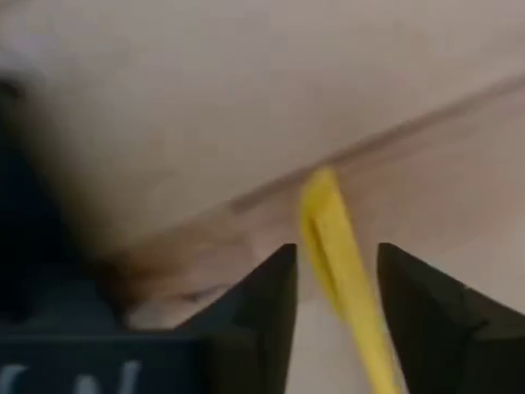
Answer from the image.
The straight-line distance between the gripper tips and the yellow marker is 2 cm.
